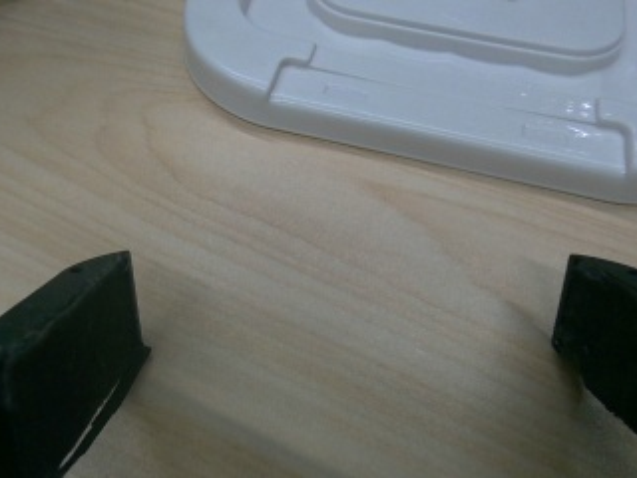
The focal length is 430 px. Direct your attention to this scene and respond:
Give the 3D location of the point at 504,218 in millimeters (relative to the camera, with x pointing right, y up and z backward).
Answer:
(48, 5, -113)

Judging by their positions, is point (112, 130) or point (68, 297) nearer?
point (68, 297)

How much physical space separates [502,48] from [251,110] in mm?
76

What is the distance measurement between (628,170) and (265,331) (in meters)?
0.10

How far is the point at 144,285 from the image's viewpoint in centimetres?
10.2

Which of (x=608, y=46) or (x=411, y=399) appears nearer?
(x=411, y=399)

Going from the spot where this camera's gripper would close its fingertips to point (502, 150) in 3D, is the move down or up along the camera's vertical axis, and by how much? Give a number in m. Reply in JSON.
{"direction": "up", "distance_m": 0.029}

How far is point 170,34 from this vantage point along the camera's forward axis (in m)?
0.14

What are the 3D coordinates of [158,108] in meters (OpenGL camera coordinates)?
(-0.048, 0.039, -0.128)

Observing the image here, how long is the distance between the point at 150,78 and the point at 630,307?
0.444 ft

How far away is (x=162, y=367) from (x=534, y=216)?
9.8 centimetres

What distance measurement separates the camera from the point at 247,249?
0.11 metres

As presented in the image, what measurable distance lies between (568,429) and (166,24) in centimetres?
16.2

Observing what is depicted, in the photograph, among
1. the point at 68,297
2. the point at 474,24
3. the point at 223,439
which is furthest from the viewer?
the point at 474,24

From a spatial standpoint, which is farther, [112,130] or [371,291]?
[112,130]

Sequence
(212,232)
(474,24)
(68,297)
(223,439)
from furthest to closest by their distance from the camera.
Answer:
(474,24)
(212,232)
(223,439)
(68,297)

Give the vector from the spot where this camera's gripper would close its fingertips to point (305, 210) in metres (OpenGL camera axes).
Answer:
(-0.009, 0.014, 0.000)

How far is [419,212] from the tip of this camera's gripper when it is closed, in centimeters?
2.4

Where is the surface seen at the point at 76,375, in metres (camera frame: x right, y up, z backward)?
(-0.036, -0.020, -0.063)

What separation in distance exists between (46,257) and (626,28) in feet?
0.60

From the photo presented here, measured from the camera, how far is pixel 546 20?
0.432 ft

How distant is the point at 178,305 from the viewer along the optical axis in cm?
10.0

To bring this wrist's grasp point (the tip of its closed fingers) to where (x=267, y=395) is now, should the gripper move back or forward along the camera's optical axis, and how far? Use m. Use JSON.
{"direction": "back", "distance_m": 0.021}

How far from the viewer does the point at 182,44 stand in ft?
0.46

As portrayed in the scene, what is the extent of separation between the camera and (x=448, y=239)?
110 mm

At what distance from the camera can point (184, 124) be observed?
0.13 m

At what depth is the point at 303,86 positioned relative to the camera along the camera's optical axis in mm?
119
